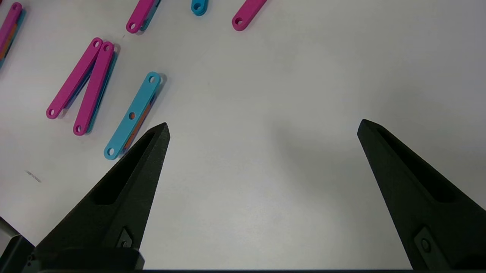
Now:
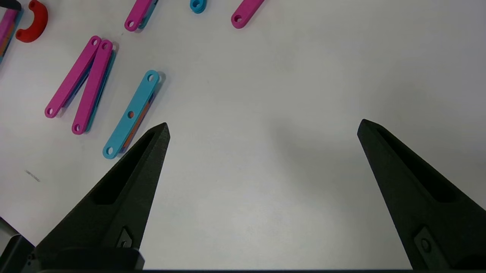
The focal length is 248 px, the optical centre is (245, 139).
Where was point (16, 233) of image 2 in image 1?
[16, 234]
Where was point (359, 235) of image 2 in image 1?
[358, 236]
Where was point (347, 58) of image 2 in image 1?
[346, 61]
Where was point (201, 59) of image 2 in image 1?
[201, 61]
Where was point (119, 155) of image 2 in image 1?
[120, 156]
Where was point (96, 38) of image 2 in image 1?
[98, 40]
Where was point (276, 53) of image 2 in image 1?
[276, 55]
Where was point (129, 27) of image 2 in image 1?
[130, 29]
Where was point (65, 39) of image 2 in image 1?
[66, 40]
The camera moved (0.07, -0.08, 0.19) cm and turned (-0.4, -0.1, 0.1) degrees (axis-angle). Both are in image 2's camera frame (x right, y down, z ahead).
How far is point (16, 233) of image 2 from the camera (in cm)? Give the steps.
Match in image 1: (16, 234)
Lens distortion: small
Corrected for the turn = (16, 234) rotated by (0.4, 0.1, -0.1) degrees = (18, 232)
Parallax in x = 18 - 16 = 2 px, too small to triangulate
Depth by eye: about 39.8 cm
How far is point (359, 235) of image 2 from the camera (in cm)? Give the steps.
Match in image 1: (358, 236)
Lens distortion: small
Corrected for the turn = (358, 236) rotated by (0.4, 0.1, -0.1) degrees = (358, 234)
Parallax in x = 358 - 359 = -1 px, too small to triangulate
Depth by eye: about 21.8 cm
